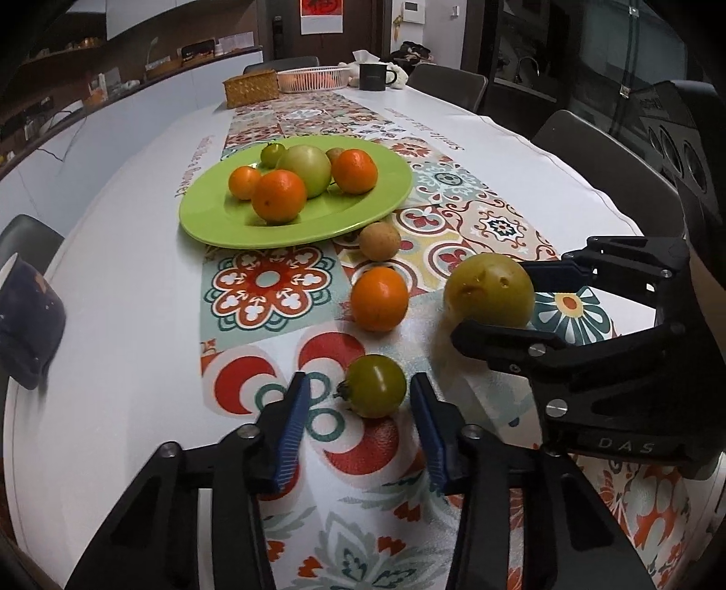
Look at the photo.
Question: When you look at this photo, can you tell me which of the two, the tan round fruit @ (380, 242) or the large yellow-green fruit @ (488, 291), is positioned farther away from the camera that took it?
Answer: tan round fruit

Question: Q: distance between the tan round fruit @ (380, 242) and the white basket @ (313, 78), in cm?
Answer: 82.0

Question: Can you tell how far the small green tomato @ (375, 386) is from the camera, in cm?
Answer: 11.0

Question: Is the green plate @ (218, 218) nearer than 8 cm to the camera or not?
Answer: No

